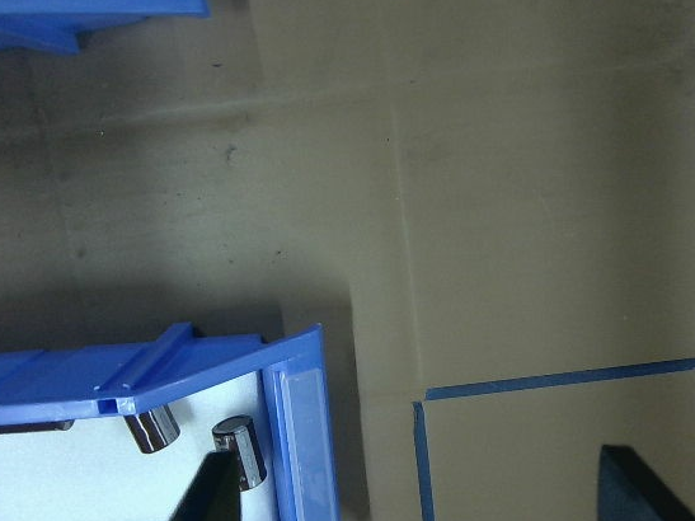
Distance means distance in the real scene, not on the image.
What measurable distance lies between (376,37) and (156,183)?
0.19 meters

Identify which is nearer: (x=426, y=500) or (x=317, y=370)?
(x=317, y=370)

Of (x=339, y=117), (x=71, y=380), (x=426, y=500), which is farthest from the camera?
(x=426, y=500)

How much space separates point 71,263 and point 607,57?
427 millimetres

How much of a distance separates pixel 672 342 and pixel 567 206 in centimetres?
14.2

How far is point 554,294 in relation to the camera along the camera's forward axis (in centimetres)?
45.1

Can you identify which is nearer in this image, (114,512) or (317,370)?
(317,370)

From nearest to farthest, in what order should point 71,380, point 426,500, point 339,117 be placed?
point 71,380 → point 339,117 → point 426,500

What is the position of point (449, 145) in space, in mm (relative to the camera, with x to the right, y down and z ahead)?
(75, -85, 430)

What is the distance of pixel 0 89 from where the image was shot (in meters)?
0.43

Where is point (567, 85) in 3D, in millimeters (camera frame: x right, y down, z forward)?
(159, -127, 417)

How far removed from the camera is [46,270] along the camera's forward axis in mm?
462

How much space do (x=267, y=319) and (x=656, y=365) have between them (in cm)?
31.1

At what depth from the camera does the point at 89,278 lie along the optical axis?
462 mm

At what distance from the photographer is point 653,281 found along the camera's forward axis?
1.461ft

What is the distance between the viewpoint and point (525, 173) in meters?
0.43

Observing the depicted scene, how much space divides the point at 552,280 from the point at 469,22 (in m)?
0.20

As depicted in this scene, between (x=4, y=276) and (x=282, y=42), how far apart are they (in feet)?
0.91

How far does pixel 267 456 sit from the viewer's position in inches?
18.15

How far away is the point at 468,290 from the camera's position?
1.484 feet

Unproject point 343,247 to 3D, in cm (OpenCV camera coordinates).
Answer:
(-0.3, -1.0, 44.9)

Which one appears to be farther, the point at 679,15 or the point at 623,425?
the point at 623,425

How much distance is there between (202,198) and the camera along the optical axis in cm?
44.5
